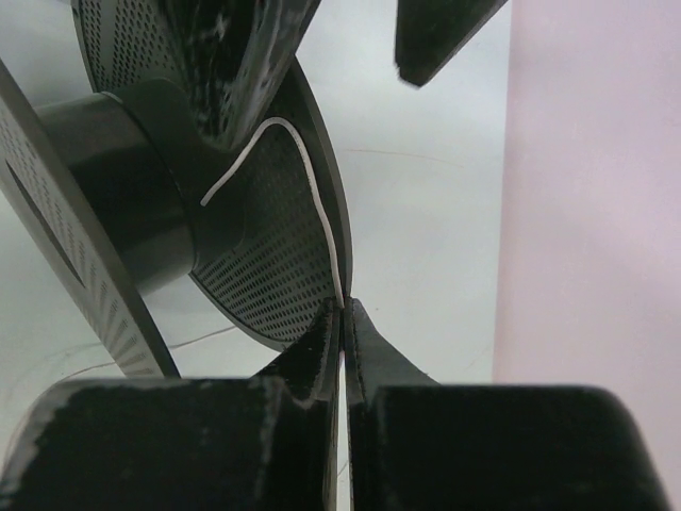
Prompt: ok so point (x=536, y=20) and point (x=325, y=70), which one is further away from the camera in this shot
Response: Point (x=536, y=20) is the farther one.

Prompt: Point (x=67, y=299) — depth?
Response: 251mm.

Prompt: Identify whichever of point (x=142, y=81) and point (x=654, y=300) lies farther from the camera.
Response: It would be point (x=654, y=300).

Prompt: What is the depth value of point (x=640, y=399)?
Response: Somewhere near 448mm.

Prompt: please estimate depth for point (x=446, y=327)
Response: About 504mm.

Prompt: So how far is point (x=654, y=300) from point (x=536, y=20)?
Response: It's about 363mm.

